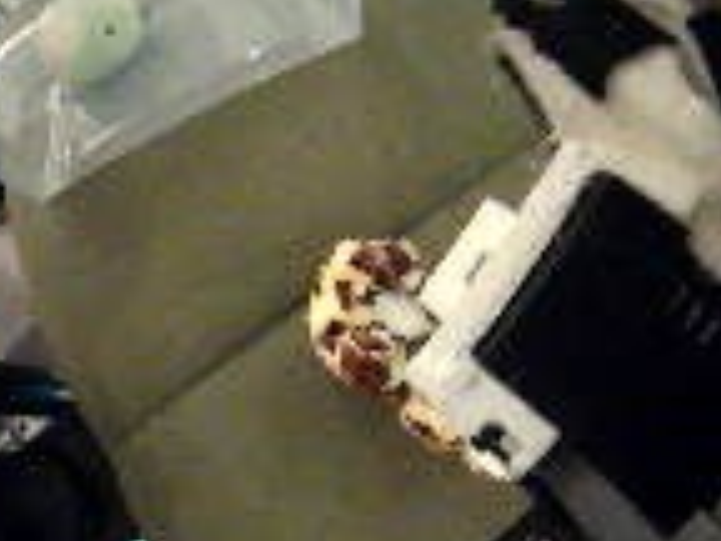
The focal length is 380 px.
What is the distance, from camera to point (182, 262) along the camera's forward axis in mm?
333

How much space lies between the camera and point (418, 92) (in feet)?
1.268

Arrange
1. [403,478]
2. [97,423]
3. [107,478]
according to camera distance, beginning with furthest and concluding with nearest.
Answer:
[107,478] → [97,423] → [403,478]

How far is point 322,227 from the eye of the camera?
33.7cm

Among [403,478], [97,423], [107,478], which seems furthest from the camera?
[107,478]

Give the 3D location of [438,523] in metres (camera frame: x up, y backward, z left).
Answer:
(-0.188, -0.245, -0.064)

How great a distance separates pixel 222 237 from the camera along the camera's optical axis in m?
0.338

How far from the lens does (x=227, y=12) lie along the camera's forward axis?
292mm

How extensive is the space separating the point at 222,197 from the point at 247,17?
0.561 feet

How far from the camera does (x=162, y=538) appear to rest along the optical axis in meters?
0.254

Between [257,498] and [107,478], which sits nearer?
[257,498]

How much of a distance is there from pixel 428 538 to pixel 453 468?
0.192 ft

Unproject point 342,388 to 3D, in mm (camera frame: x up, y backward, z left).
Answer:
(-92, -289, 13)

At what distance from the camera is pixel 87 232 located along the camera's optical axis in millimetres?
354

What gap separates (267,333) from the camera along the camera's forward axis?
12.40 inches

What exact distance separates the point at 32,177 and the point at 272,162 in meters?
0.273

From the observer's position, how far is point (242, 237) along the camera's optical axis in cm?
33.7

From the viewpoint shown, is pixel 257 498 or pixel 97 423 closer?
pixel 257 498

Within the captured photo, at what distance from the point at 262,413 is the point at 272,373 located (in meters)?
0.035

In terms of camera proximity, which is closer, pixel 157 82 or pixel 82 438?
pixel 157 82

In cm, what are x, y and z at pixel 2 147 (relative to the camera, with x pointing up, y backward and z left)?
(14.2, -26.9, 34.1)

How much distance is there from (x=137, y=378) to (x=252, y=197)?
0.202 m

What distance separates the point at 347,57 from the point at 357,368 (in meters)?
0.359
